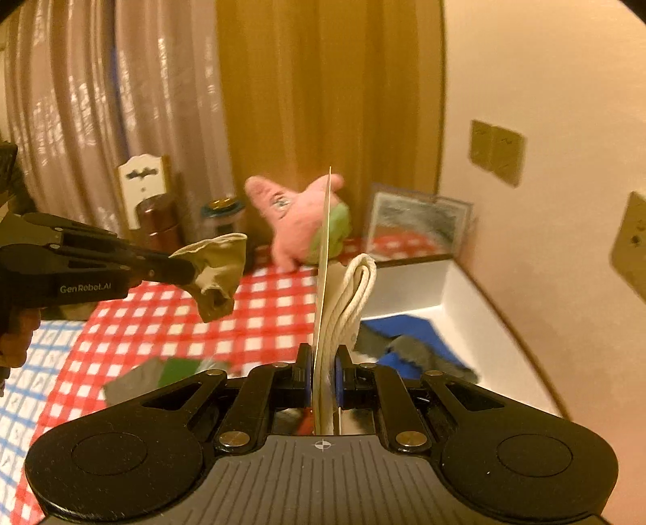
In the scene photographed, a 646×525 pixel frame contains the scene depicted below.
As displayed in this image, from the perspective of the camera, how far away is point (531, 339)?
38.6 cm

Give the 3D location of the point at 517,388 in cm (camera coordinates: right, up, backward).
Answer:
(25.4, -14.1, -31.3)

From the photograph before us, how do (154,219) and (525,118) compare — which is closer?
(525,118)

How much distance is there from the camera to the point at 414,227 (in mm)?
588

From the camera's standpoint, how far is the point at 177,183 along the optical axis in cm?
138.1

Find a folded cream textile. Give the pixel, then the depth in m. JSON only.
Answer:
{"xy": [347, 307], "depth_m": 0.138}

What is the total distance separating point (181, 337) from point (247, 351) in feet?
0.470

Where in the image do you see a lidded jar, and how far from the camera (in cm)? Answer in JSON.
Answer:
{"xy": [222, 218], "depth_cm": 59.3}

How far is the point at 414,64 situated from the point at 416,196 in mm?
314

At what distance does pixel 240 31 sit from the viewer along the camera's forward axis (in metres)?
0.458

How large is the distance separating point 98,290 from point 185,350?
1.357ft

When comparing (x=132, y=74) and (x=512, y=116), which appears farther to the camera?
(x=132, y=74)

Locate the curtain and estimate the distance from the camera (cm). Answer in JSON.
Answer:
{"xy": [323, 89], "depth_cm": 55.7}

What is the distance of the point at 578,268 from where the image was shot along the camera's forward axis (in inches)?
11.01

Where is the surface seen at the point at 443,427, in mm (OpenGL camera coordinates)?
(31, -37, -65)

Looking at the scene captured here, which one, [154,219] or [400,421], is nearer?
[400,421]

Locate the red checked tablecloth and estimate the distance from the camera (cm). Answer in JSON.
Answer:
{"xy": [262, 319], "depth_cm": 54.8}

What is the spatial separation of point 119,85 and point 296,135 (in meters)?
1.287

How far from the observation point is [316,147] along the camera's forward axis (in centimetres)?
63.3

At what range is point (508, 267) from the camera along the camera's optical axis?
17.60 inches

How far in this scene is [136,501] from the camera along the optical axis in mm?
33
